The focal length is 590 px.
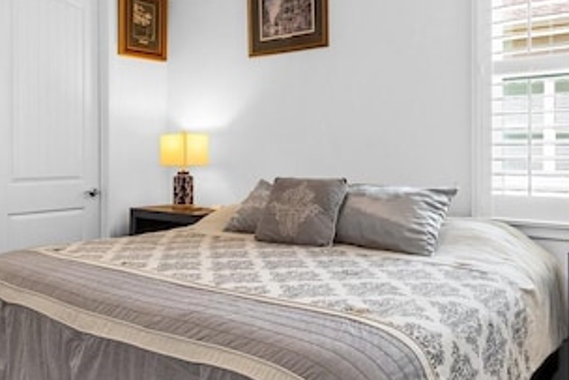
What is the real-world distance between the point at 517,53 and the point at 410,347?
6.41ft

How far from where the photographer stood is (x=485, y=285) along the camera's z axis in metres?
2.07

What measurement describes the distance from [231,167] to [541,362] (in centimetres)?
220

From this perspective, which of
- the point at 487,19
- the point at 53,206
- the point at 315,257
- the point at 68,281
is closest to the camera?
the point at 68,281

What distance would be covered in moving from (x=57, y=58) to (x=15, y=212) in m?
1.01

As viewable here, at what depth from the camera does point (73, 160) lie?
375 cm

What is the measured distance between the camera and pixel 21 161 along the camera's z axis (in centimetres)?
342

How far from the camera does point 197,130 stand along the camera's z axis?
416 centimetres

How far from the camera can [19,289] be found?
1925 millimetres

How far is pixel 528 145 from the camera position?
2912mm

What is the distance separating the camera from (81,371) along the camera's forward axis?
1.70 metres

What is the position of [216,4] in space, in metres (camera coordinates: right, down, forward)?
(-0.48, -1.28, 4.01)

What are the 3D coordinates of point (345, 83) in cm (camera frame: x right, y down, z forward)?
(33, -62, 345)

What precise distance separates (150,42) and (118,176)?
39.6 inches

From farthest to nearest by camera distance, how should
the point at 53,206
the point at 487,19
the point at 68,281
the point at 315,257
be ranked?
the point at 53,206
the point at 487,19
the point at 315,257
the point at 68,281

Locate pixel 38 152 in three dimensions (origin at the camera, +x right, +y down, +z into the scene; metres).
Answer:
(-1.54, -0.23, 3.52)

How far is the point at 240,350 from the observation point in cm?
141

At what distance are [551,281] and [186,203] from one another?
228cm

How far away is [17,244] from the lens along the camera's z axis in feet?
11.3

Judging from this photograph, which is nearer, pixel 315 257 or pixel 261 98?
pixel 315 257

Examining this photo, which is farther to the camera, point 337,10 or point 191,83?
point 191,83

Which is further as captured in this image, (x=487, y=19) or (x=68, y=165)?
(x=68, y=165)

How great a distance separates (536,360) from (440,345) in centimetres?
91
